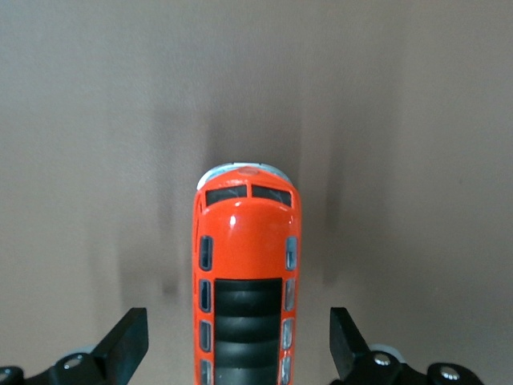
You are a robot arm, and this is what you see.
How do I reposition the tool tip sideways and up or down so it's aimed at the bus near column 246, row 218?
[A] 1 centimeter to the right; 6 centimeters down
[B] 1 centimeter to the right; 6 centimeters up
[B]
